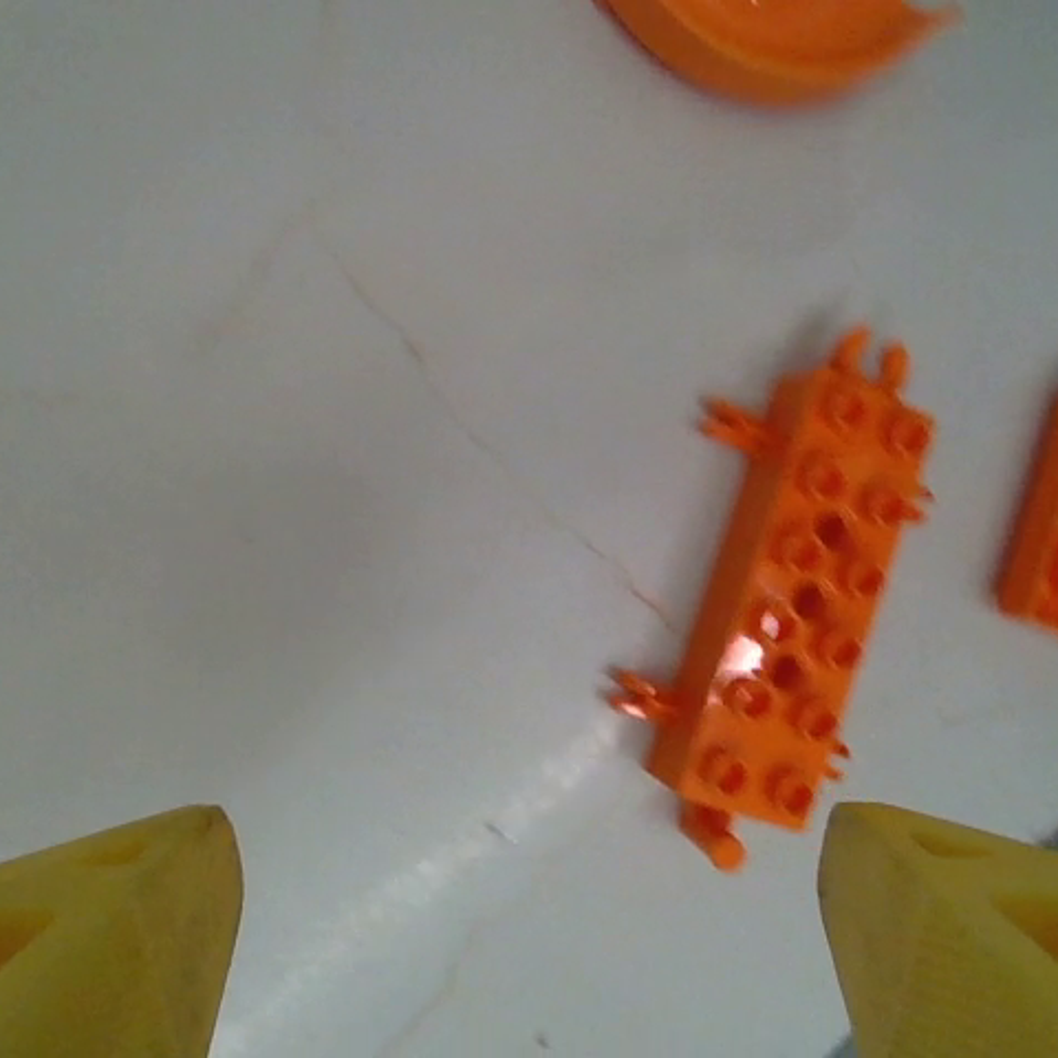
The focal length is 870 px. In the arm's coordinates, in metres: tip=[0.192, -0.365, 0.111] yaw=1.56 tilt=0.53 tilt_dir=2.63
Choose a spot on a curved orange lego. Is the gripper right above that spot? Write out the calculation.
Curved orange lego: at (746, 49)
Going straight down, the gripper lands at: (409, 701)
Error right in the picture ≈ 0.070 m
Error up in the picture ≈ 0.136 m
Picture right, in the arm's axes = (cos(yaw), sin(yaw)) = (cos(1.56), sin(1.56)) = (0.011, 1.000)
Picture up, in the arm's axes = (-sin(yaw), cos(yaw)) = (-1.000, 0.011)
Move = error right × picture right + error up × picture up = 0.070 × (0.011, 1.000) + 0.136 × (-1.000, 0.011) = (-0.135, 0.071) m
New position = tip + move = (0.192, -0.365) + (-0.135, 0.071) = (0.057, -0.294) m
Length of the move = √((-0.135)² + 0.071²) = 0.153 m
Lined up (within 0.02 m)? 0.153 ≥ 0.02, so no
